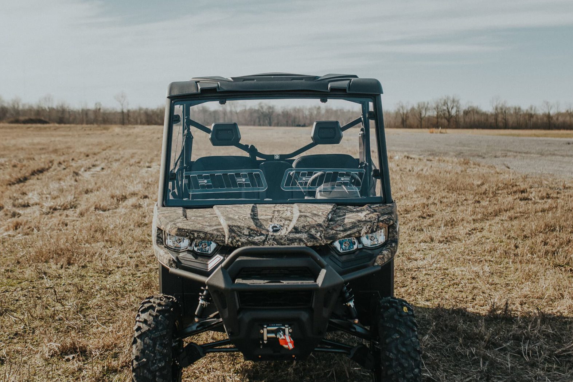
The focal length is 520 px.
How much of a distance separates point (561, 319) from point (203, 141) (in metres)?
3.94

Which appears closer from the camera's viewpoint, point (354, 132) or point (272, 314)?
point (272, 314)

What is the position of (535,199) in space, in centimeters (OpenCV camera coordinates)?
(530, 17, 1123)

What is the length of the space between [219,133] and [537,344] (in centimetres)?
335

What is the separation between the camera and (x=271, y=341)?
3230 mm

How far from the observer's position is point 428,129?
73.2m

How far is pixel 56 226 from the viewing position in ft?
32.5

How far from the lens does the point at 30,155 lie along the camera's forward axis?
26296 millimetres

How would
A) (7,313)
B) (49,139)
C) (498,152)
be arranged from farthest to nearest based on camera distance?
1. (49,139)
2. (498,152)
3. (7,313)

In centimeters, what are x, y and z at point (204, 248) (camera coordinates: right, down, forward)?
(-53, 38, 336)

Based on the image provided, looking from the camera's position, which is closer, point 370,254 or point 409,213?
point 370,254

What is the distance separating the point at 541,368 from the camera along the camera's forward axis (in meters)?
4.29

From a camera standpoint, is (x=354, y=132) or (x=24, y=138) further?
(x=24, y=138)

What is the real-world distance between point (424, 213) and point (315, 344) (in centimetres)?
761

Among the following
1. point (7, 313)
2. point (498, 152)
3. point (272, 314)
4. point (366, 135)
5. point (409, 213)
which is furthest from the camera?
point (498, 152)

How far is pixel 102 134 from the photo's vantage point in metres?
52.3

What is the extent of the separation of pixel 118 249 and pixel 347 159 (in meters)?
4.91

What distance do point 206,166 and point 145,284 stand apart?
261 centimetres

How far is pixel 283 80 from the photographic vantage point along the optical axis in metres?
3.98

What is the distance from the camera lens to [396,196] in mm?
12197

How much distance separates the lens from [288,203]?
3.75 metres

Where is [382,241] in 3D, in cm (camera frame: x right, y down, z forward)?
(65, 34, 353)

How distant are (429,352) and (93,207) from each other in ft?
29.8
